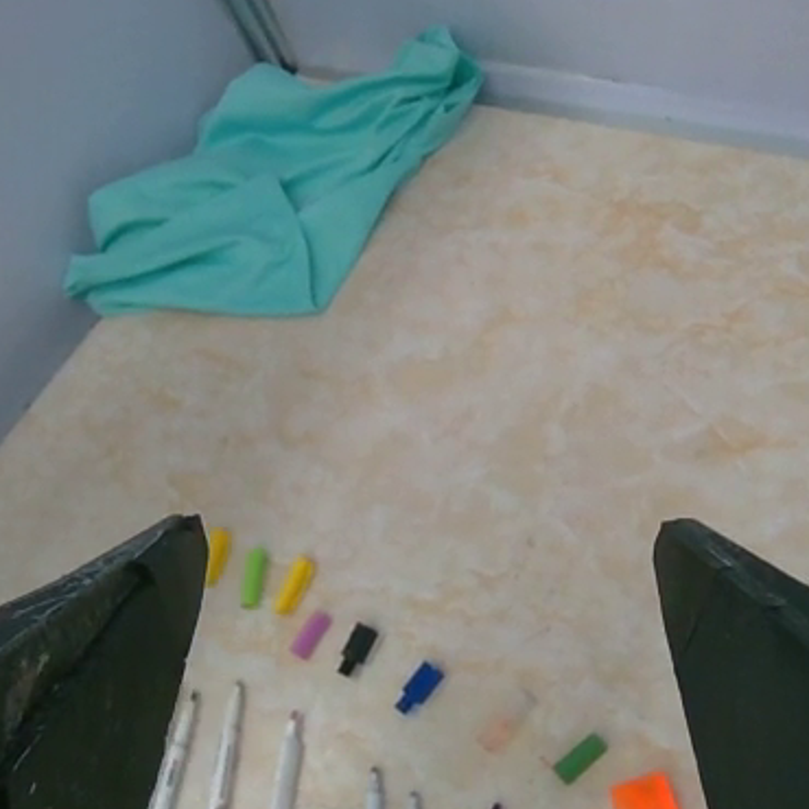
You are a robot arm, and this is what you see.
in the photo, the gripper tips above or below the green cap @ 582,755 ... above
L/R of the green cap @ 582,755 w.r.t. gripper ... right
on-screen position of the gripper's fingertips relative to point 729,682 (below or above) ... above
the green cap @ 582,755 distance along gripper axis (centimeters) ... 7.8
